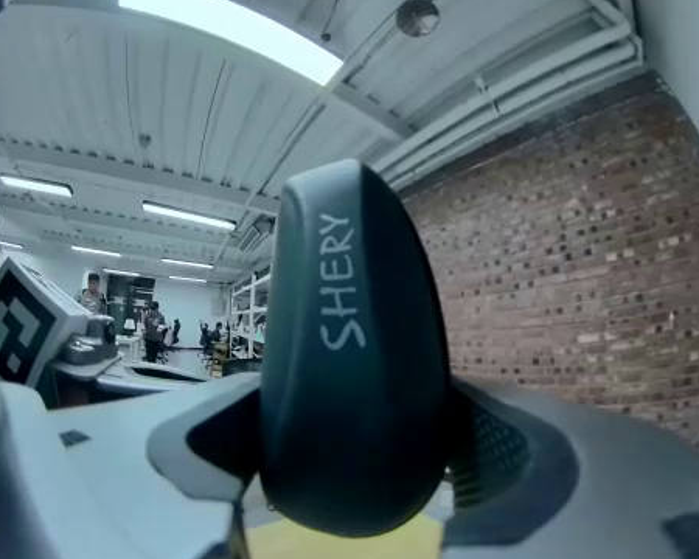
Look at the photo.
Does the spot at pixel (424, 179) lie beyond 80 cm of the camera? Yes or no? Yes
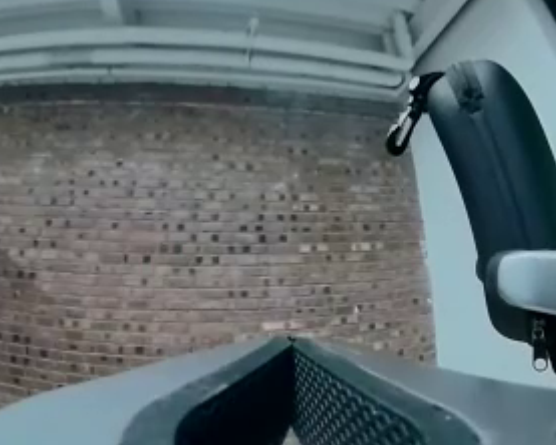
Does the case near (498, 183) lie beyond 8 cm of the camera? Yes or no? Yes
